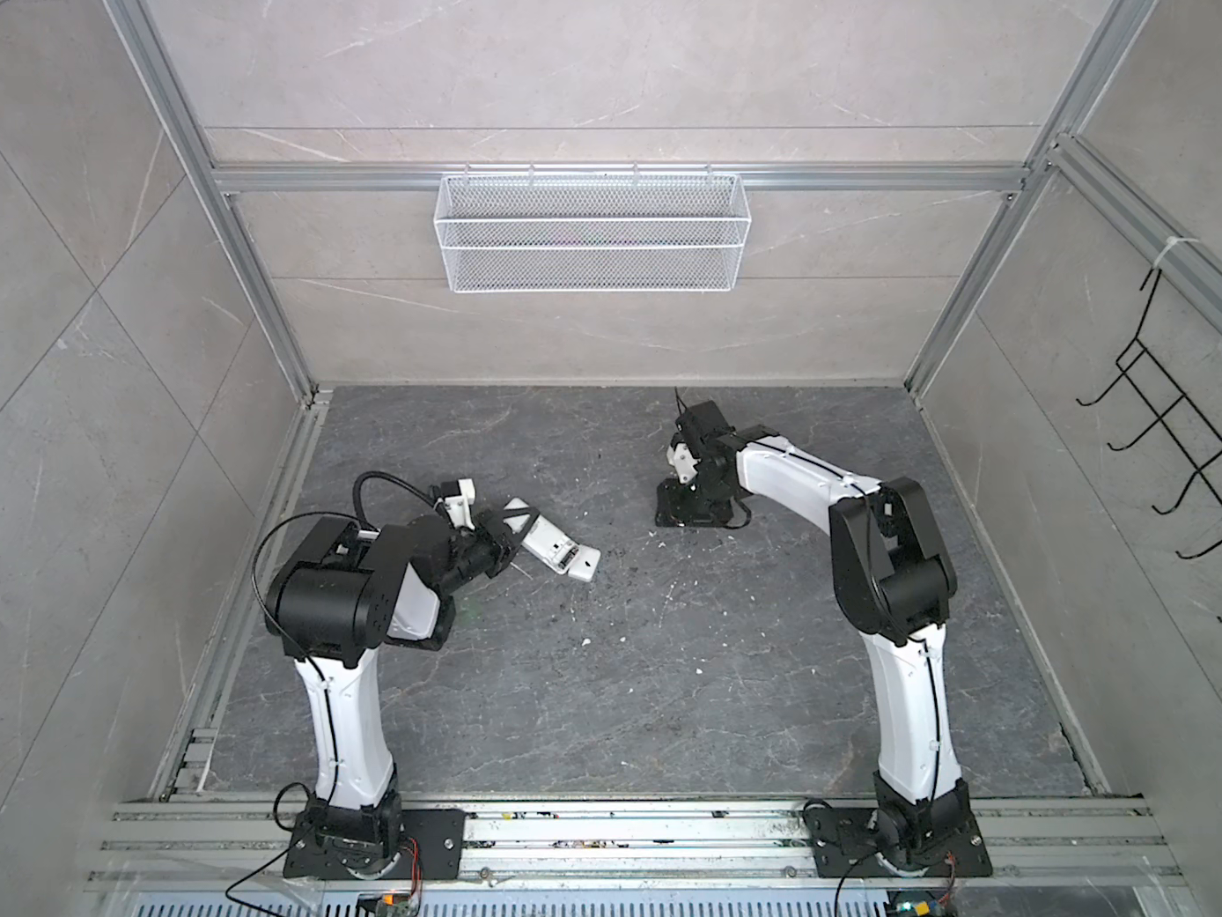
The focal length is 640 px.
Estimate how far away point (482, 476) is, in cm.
109.5
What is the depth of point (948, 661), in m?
0.900
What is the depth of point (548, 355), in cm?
121.2
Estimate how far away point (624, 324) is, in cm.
115.8
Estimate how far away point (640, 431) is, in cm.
115.8
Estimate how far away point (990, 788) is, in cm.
79.7
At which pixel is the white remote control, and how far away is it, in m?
(548, 540), 0.941 m
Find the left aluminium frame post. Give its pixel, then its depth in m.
(145, 12), 0.777 m
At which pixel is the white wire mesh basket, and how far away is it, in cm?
(532, 228), 97.7 cm
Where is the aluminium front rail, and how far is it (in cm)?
(641, 846), 76.4 cm
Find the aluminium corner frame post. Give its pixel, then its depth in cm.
(1127, 22), 78.0 cm
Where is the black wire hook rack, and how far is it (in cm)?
(1141, 366), 78.1 cm
